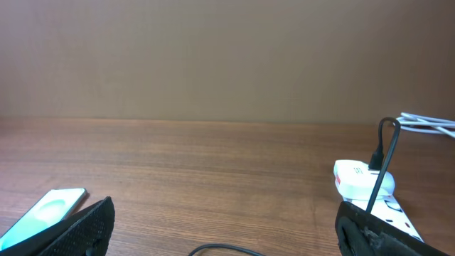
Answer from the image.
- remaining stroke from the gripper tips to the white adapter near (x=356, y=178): 0.186 m.
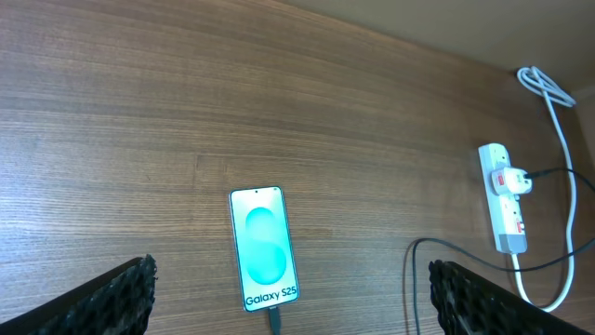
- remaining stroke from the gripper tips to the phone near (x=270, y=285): 0.194 m.
